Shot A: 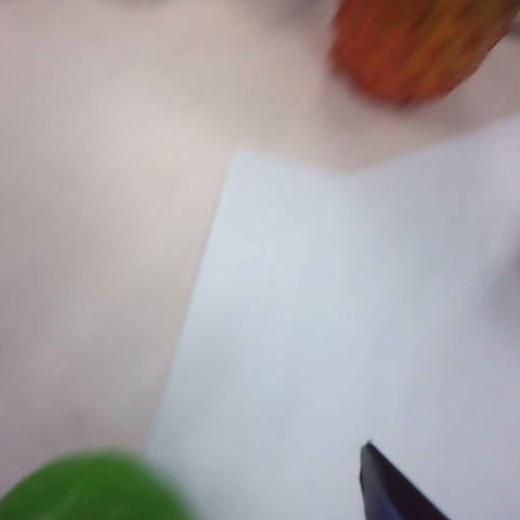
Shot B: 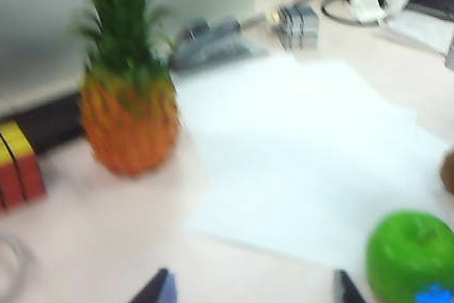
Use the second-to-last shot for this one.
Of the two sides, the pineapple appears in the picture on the right.
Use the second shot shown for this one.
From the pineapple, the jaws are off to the right as seen in the photo.
